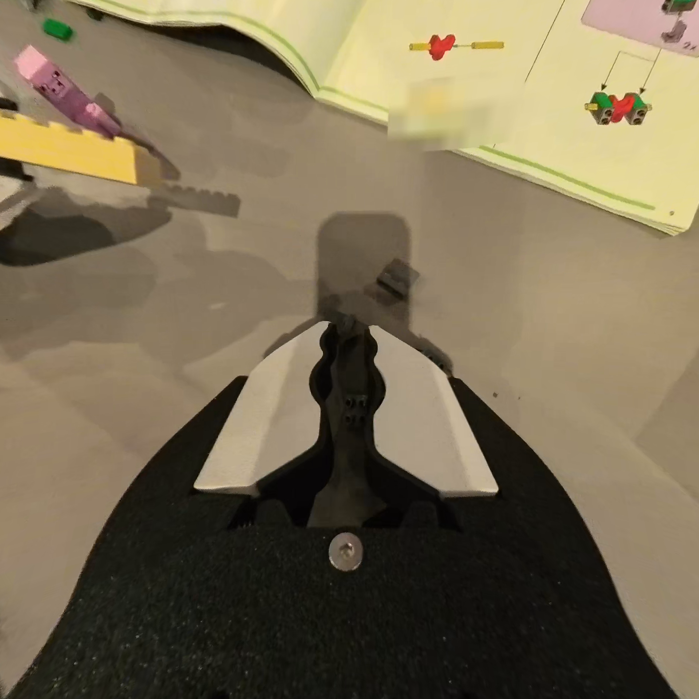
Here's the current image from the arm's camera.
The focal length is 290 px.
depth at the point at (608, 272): 14 centimeters
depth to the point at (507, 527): 6 centimeters
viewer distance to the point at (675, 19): 15 centimeters
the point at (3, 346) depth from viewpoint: 17 centimeters
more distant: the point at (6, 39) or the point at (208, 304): the point at (6, 39)
